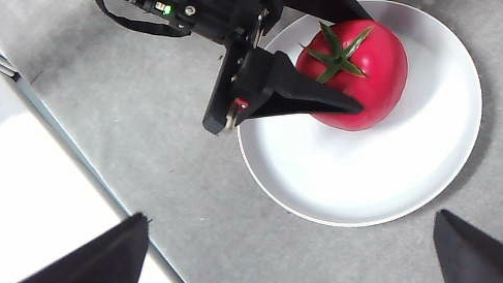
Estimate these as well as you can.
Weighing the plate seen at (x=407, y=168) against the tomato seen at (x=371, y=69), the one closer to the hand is the tomato.
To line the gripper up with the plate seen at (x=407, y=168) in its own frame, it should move 8.4 cm right and 8.7 cm down.
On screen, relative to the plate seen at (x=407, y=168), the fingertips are lower.
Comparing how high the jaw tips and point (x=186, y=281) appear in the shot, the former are higher.
